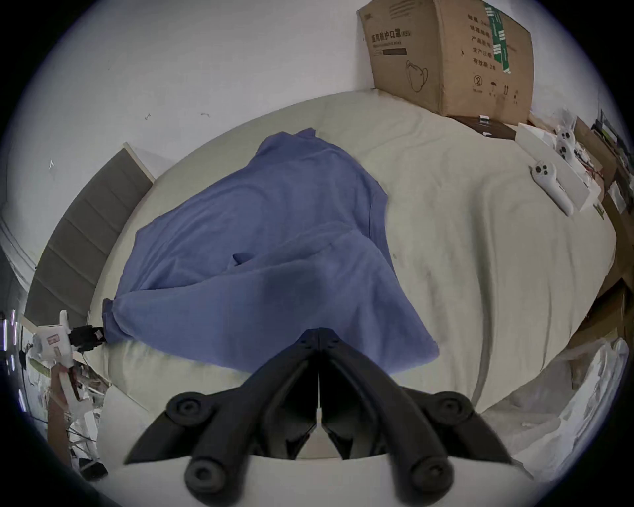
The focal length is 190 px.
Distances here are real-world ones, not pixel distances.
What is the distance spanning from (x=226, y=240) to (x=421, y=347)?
0.28 metres

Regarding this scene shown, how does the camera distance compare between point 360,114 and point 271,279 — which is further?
point 360,114

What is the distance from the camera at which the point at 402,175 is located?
0.25 metres

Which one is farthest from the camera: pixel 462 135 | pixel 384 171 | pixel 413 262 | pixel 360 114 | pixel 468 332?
pixel 360 114

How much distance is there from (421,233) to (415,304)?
83 mm

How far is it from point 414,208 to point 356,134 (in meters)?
0.26

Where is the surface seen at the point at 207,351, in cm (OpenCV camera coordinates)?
(-12.1, 10.8, 16.6)

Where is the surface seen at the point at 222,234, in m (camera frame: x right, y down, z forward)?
(-0.152, -0.031, 0.278)

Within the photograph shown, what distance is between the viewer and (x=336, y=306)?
0.16 metres

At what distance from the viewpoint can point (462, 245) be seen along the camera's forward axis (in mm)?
166

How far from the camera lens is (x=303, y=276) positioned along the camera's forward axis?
0.18 metres

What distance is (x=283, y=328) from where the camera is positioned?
164mm

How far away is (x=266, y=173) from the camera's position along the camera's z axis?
0.33m

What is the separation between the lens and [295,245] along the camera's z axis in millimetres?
206

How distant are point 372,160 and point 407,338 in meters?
0.28

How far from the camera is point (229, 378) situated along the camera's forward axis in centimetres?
15.4

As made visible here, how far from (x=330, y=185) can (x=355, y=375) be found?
25.0cm

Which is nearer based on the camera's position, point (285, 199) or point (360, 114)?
point (285, 199)

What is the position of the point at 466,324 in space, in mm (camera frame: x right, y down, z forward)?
(133, 63, 125)

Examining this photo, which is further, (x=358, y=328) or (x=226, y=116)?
(x=226, y=116)

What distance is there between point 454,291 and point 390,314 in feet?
0.23

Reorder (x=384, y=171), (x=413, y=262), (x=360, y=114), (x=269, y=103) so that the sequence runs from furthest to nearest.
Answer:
(x=269, y=103) > (x=360, y=114) > (x=384, y=171) > (x=413, y=262)

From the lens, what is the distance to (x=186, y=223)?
0.34 metres
